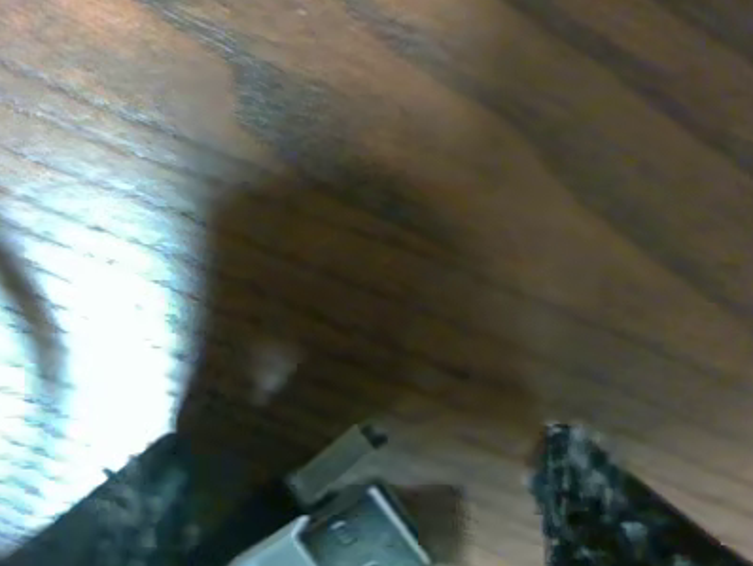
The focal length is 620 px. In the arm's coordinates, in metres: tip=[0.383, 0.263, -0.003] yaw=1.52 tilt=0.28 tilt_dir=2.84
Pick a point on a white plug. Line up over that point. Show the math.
White plug: at (343, 549)
Spot straight below the gripper: (348, 488)
Offset right in the picture ≈ -0.001 m
Offset up in the picture ≈ -0.011 m
Picture right, in the arm's axes = (cos(yaw), sin(yaw)) = (cos(1.52), sin(1.52)) = (0.051, 0.999)
Picture up, in the arm's axes = (-sin(yaw), cos(yaw)) = (-0.999, 0.051)
Move = offset right × picture right + offset up × picture up = -0.001 × (0.051, 0.999) + (-0.011) × (-0.999, 0.051) = (0.011, -0.002) m
Target = tip + move = (0.383, 0.263) + (0.011, -0.002) = (0.394, 0.261) m
Distance to move = √(0.011² + (-0.002)²) = 0.011 m
Lined up before the move (within 0.02 m)? 0.011 < 0.02, so yes
